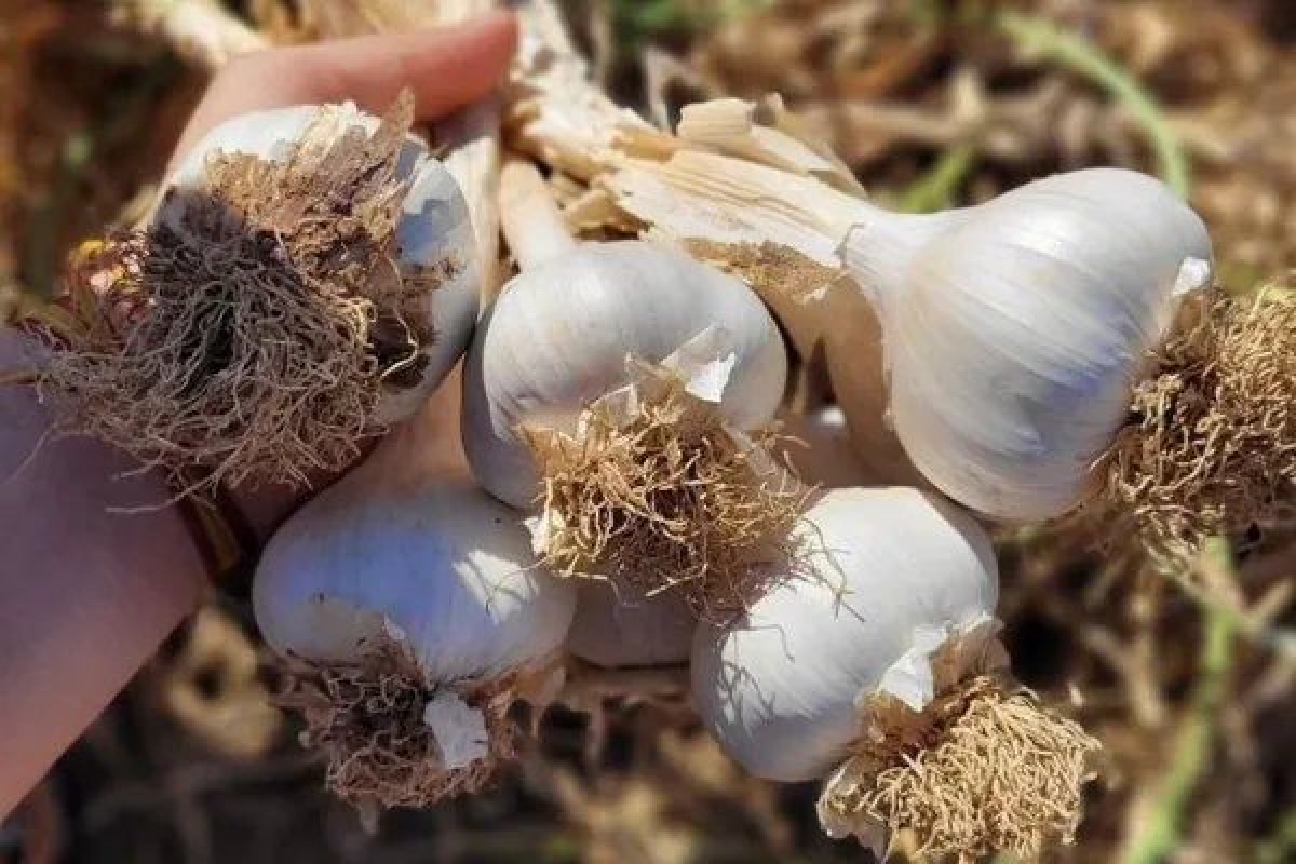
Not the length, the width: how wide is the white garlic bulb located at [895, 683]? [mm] Probably around 50 millimetres.
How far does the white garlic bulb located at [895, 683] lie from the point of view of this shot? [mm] The white garlic bulb located at [895, 683] sits about 358 millimetres away.
